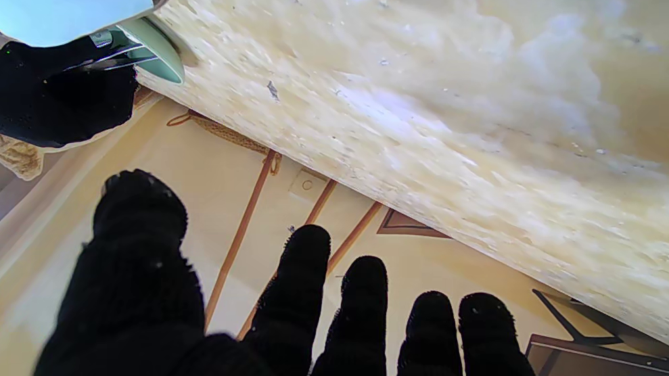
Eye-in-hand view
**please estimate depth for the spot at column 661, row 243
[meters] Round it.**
Around 0.18 meters.

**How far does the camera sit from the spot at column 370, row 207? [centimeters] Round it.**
Around 49 centimeters.

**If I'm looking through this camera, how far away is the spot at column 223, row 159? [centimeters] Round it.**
Around 56 centimeters.

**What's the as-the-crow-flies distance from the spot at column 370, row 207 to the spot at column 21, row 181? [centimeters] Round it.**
Around 49 centimeters.

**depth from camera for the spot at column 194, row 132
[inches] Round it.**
Around 23 inches.

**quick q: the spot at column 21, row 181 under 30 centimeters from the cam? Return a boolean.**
False

